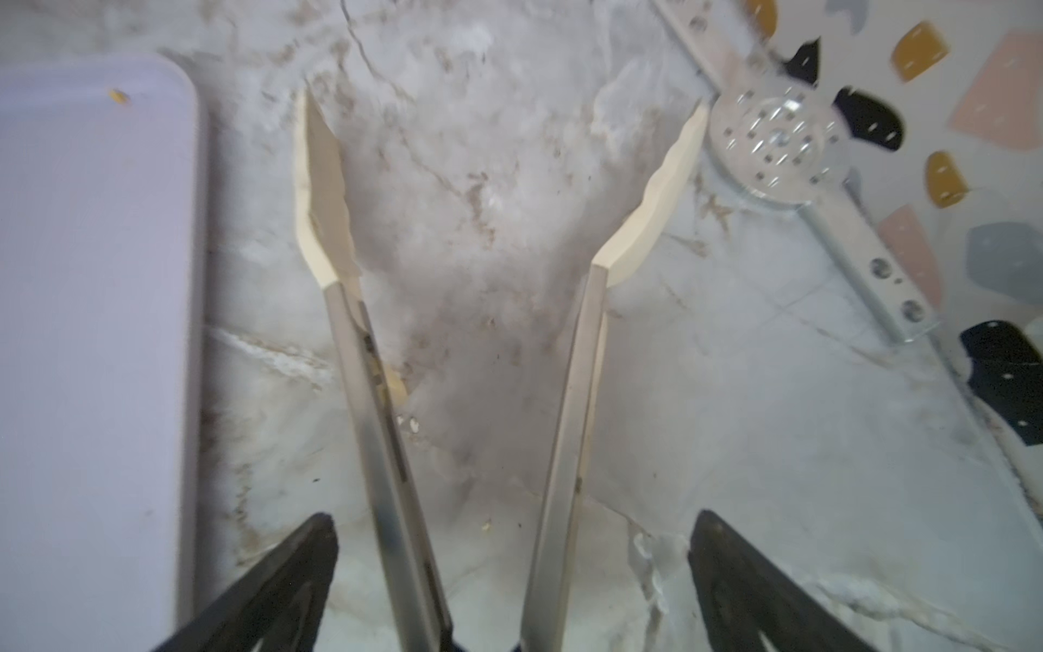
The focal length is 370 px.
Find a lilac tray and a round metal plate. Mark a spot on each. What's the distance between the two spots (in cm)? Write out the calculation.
Lilac tray: at (103, 132), depth ≈ 16.8 cm
Round metal plate: at (780, 137), depth ≈ 17.4 cm
Difference in the image plane ≈ 31.6 cm
Depth difference = 17.4 − 16.8 = 0.6 cm
Total distance = √(difference in the image plane² + depth difference²) = √(31.6² + 0.6²) = 31.6 cm
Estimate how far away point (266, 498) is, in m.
0.14
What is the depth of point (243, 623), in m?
0.06
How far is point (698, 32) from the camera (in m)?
0.19
